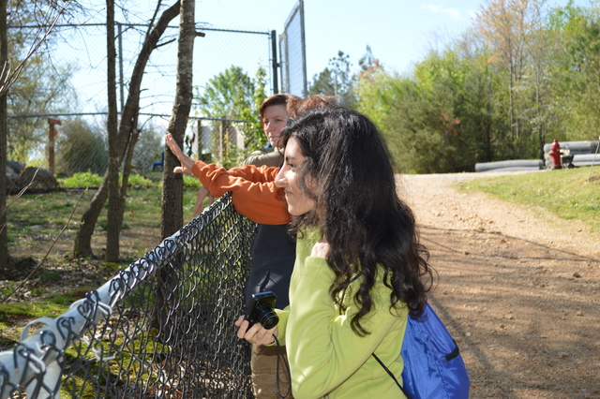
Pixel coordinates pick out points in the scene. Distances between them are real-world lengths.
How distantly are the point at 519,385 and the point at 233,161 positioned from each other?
7.93 m

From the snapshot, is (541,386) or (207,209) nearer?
(207,209)

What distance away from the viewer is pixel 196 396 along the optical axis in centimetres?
255

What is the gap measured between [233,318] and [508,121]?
30.5 metres

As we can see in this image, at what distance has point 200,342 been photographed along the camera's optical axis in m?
2.80

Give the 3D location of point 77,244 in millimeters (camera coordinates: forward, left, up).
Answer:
(7496, 2785, -569)

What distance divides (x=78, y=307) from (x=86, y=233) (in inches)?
257

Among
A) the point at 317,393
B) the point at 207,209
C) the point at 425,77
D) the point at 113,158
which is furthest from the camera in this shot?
the point at 425,77

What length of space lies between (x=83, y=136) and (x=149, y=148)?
2221mm

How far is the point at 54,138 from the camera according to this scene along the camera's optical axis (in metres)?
16.6

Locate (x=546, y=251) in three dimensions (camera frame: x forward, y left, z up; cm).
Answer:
(873, -358, -76)

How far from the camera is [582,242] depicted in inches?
364

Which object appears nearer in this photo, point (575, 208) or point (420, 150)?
point (575, 208)

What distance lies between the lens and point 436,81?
97.7 feet

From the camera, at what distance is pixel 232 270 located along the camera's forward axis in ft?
11.5

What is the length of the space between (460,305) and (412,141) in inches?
895

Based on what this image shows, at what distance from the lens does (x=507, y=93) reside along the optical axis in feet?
110

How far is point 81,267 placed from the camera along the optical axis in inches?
275

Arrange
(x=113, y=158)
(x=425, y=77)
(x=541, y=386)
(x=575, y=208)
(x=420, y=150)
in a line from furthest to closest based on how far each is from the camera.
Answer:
(x=425, y=77) > (x=420, y=150) > (x=575, y=208) > (x=113, y=158) > (x=541, y=386)

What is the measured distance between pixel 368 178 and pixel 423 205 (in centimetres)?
1139

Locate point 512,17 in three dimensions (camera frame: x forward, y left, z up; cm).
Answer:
(3284, -1164, 999)

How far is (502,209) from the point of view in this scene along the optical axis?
39.3ft

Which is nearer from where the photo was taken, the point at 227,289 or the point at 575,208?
the point at 227,289
